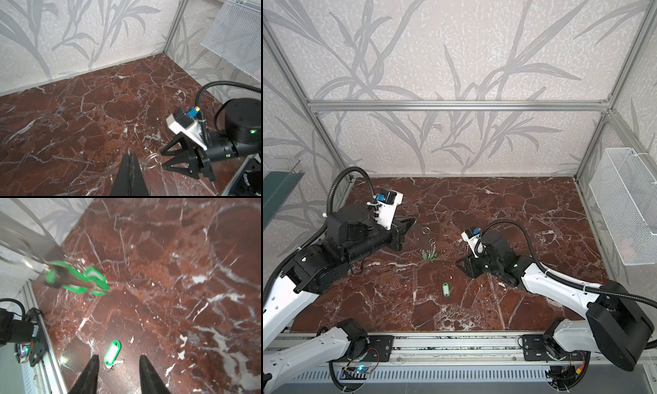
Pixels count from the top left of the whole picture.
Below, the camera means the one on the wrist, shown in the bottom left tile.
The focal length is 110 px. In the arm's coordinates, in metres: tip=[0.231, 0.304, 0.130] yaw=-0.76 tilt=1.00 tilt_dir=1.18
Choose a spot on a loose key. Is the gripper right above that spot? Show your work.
Loose key: pixel (112, 353)
Going straight down, the gripper lands at: (150, 355)
Error right in the picture ≈ -0.074 m
Error up in the picture ≈ 0.003 m
Picture right, in the arm's axes = (cos(yaw), sin(yaw)) = (cos(-0.76), sin(-0.76)) = (0.725, -0.689)
Picture up, in the arm's axes = (-sin(yaw), cos(yaw)) = (0.689, 0.725)
Move = error right * picture right + error up * picture up = -0.074 * (0.725, -0.689) + 0.003 * (0.689, 0.725) = (-0.052, 0.053) m
New position = tip + move = (0.231, 0.304) + (-0.052, 0.053) = (0.179, 0.357) m
Distance to move = sqrt((-0.052)^2 + 0.053^2) = 0.074 m
Lined up (within 0.02 m)? 0.074 >= 0.02, so no
